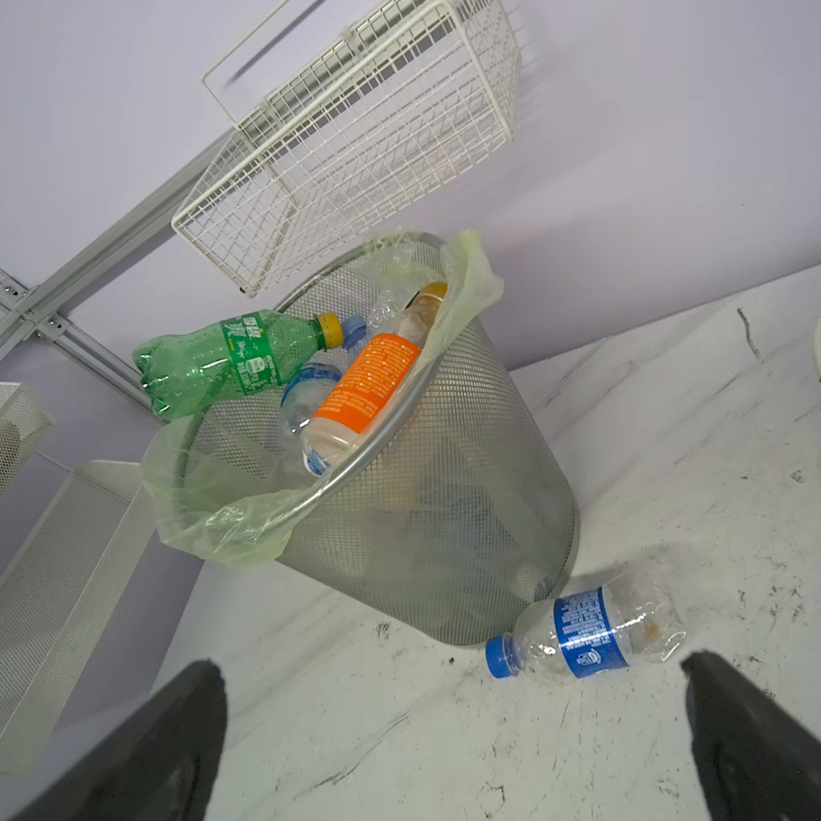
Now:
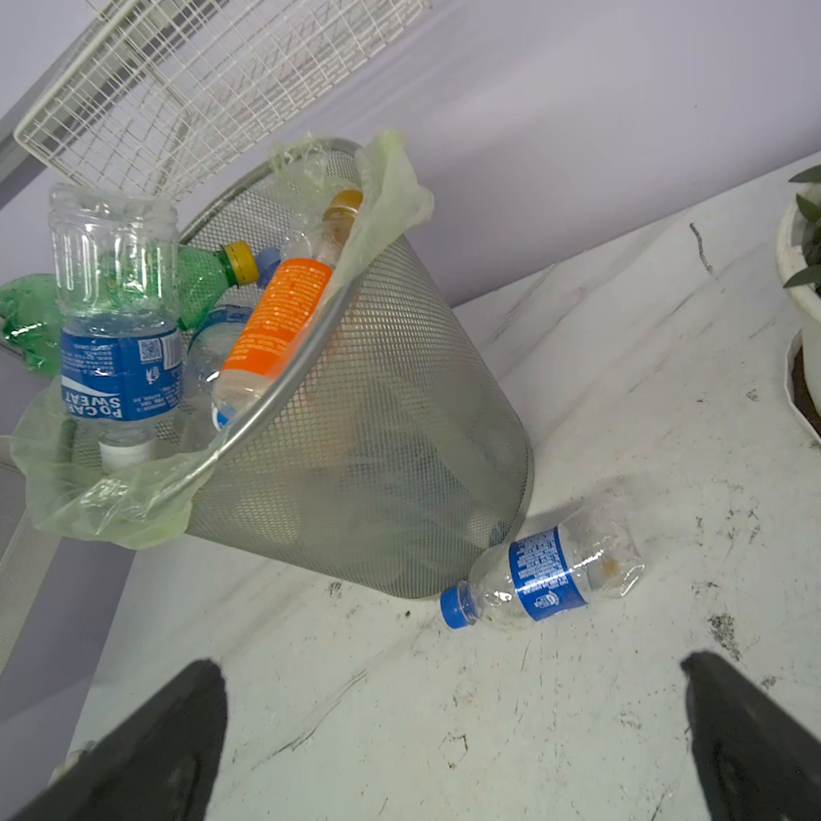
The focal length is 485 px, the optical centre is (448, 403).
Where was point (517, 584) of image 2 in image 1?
[561, 639]
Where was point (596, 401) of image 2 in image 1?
[642, 470]
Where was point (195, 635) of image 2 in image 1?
[247, 662]
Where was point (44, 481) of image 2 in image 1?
[166, 503]
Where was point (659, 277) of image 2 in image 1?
[707, 356]
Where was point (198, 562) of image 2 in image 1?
[255, 593]
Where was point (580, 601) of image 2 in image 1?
[622, 662]
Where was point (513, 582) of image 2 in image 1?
[557, 637]
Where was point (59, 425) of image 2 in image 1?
[175, 457]
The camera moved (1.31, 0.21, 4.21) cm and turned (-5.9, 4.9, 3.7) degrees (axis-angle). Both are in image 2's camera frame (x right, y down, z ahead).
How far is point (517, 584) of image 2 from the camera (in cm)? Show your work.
Match in image 1: (561, 639)
Lens distortion: small, but non-square pixels can throw off triangulation
Depth: about 35.0 cm
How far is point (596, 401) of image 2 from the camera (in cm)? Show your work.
Match in image 1: (642, 470)
Lens distortion: small
With the camera's turn undone = (642, 470) rotated by (5.9, -4.9, -3.7) degrees = (596, 408)
Shift in y = 408 - 401 = 7 px, too small to triangulate
Depth: about 45.5 cm
